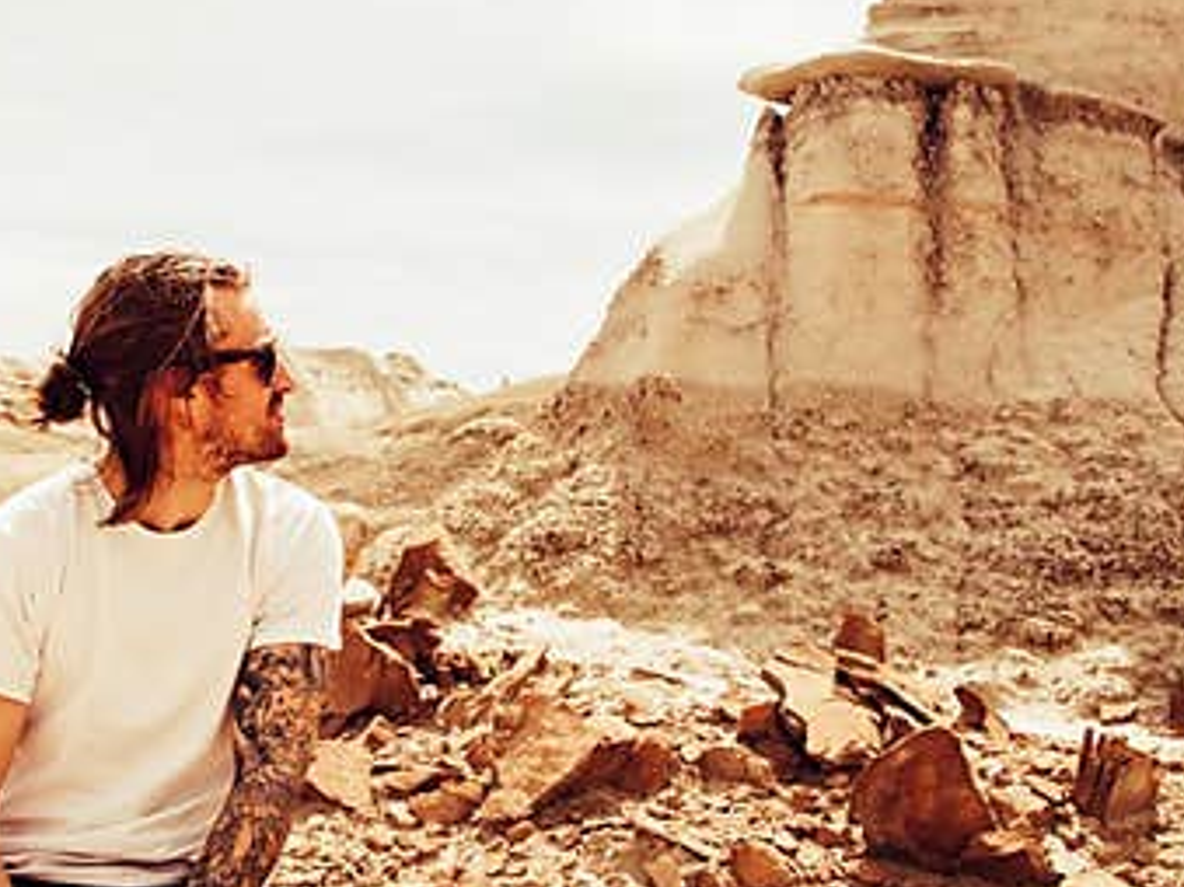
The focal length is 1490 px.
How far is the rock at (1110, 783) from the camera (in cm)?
465.2
